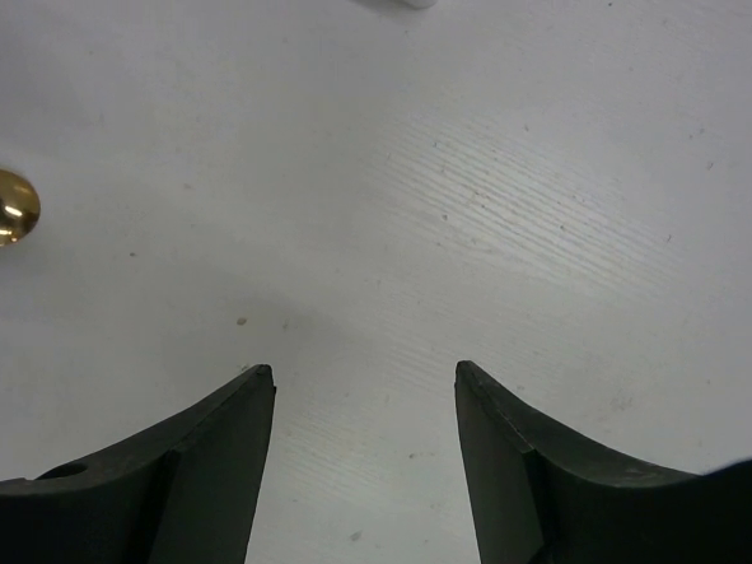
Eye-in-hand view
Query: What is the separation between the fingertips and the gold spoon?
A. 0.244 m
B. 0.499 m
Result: A
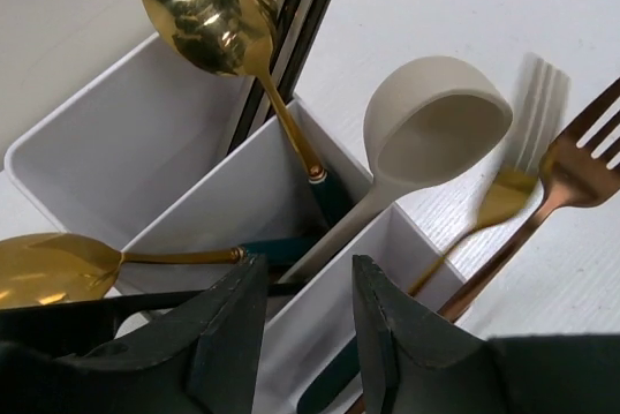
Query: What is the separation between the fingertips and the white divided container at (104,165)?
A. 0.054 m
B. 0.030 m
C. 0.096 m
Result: C
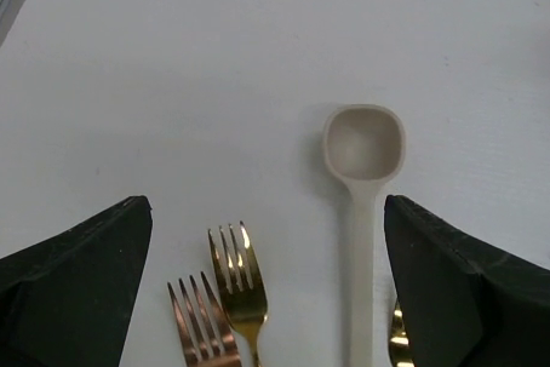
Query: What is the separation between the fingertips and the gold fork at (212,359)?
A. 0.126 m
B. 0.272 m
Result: A
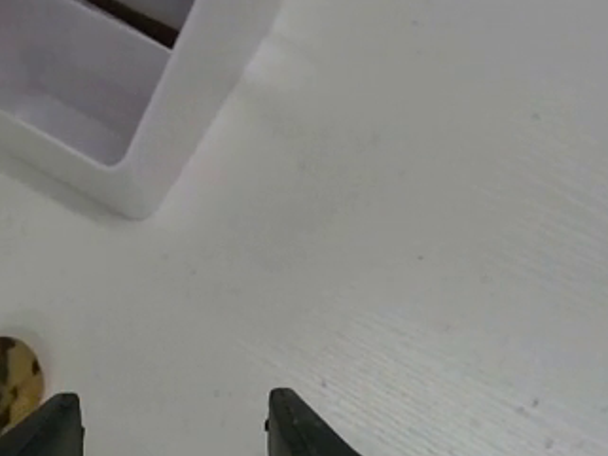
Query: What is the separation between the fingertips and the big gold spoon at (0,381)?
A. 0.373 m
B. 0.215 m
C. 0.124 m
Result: B
